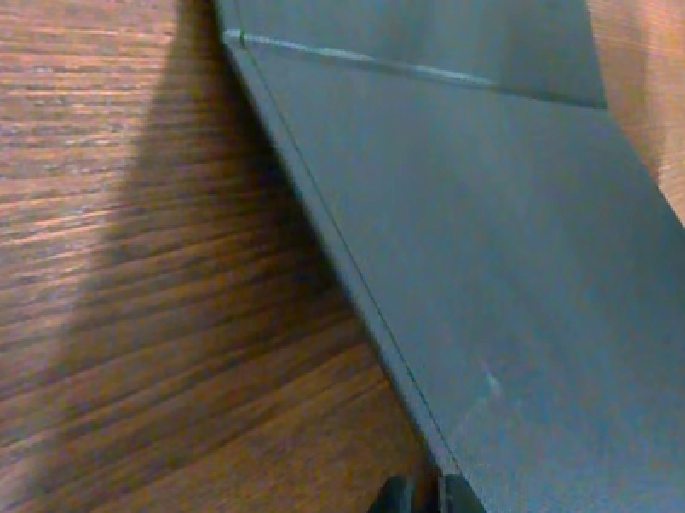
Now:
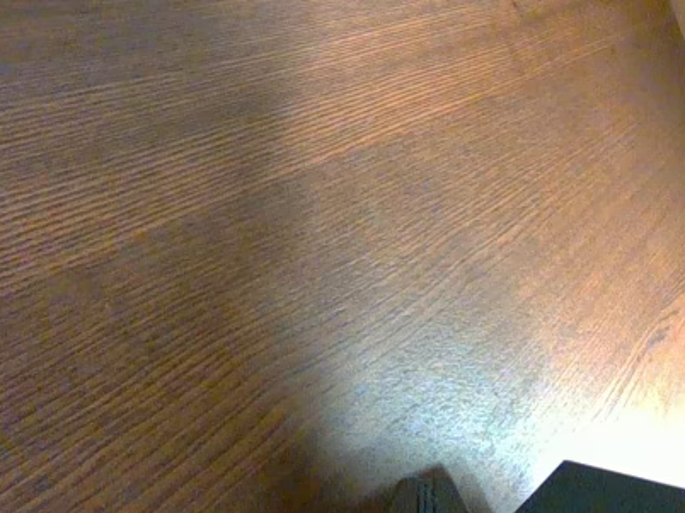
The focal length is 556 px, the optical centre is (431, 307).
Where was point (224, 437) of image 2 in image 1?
hidden
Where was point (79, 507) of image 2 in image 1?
[228, 324]
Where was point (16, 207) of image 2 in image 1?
out of view
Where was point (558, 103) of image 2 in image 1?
out of view
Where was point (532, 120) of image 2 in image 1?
out of view
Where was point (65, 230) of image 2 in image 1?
out of view
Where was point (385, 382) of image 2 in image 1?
hidden
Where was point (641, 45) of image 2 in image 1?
out of view
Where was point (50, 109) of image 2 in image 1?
out of view
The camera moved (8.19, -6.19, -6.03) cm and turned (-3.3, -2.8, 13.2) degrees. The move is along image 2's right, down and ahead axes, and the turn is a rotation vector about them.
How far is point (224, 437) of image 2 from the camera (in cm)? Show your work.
Same point in image 1: hidden, so can't triangulate
Depth by eye ≈ 22.5 cm
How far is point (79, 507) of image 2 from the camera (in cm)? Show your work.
Same point in image 1: (228, 324)
Lens distortion: small
Without the rotation = (228, 324) rotated by (3.3, 2.8, -13.2) degrees = (264, 334)
Parallax in x = 264 − 79 = 185 px
Pixels from centre = 264 − 431 = -167 px
Depth = (focal length × move right − pixels from centre × move ahead) / parallax = (556 × 8.19 − (-167) × (-6.03)) / 185 = (4553.64 − 1007.01) / 185 = 3546.63 / 185 = 19.2 cm
